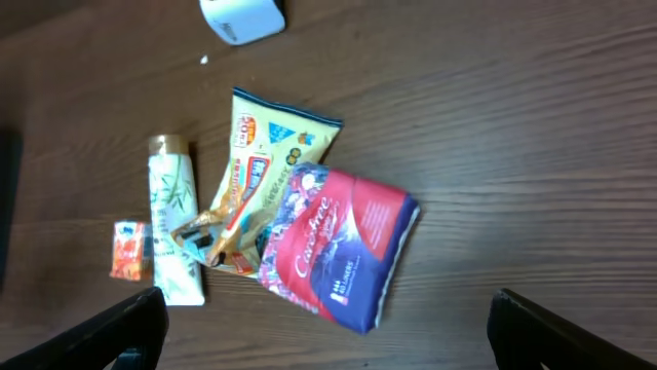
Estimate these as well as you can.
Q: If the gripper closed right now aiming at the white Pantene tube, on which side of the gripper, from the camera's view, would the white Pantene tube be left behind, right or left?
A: Left.
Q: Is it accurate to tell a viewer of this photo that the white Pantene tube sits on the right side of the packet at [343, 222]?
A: No.
